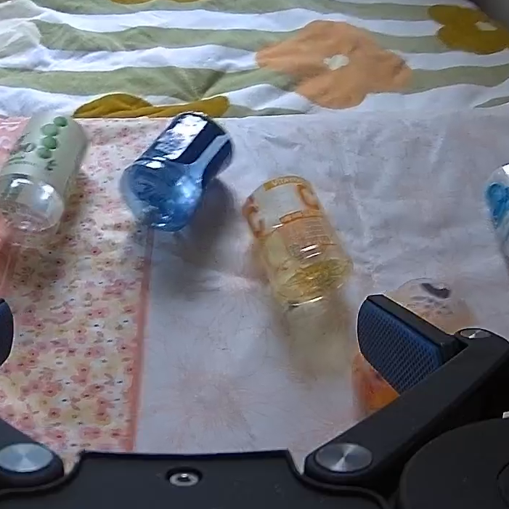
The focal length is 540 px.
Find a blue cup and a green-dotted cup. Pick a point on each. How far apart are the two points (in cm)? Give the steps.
Blue cup: pixel (178, 170), depth ≈ 40.3 cm
Green-dotted cup: pixel (40, 169), depth ≈ 40.9 cm
Offset in the image plane ≈ 10.7 cm
Depth offset = 40.9 - 40.3 = 0.6 cm
Straight-line distance = √(offset in the image plane² + depth offset²) = √(10.7² + 0.6²) = 10.7 cm
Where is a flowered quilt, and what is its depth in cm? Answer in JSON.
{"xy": [80, 46], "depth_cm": 99.7}
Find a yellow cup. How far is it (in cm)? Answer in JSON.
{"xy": [298, 242], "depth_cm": 35.8}
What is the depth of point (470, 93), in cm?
83.7
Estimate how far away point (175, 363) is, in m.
0.351
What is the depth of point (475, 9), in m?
1.113
